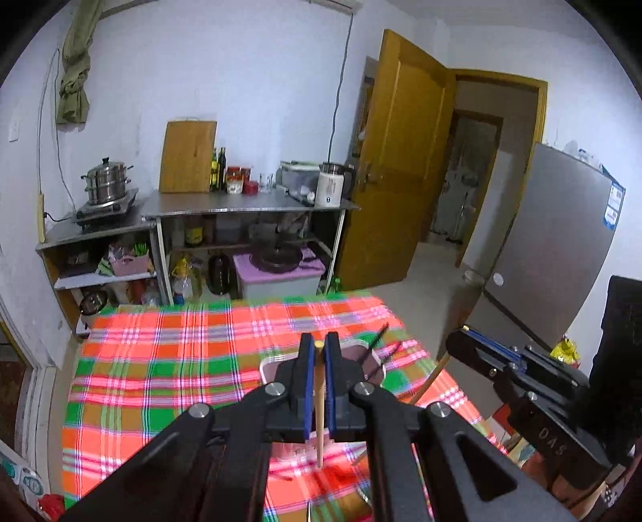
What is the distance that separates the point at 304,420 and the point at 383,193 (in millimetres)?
1679

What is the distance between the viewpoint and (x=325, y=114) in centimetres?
143.5

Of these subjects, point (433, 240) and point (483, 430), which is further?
point (433, 240)

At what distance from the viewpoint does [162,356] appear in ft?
1.272

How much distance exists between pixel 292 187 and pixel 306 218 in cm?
28.8

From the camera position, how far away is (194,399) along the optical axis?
32.5cm

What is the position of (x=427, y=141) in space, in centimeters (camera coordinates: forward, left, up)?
(150.1, -81.5, 99.0)

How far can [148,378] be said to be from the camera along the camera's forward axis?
1.086 feet

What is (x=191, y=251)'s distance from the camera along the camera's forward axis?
4.730 ft

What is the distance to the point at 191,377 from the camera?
36.1 cm

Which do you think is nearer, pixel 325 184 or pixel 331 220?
pixel 325 184

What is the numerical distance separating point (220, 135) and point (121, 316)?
1.238m

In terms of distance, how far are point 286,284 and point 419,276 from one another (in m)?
1.545

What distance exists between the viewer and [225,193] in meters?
1.308

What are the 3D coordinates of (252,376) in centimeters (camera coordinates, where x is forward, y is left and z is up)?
(38.9, 11.2, -17.3)

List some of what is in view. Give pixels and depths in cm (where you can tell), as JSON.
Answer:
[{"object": "wooden chopstick", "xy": [319, 414]}, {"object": "plaid tablecloth", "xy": [169, 361], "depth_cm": 38.0}]

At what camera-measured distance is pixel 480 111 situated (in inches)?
77.96

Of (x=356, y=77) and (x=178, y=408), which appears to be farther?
(x=356, y=77)
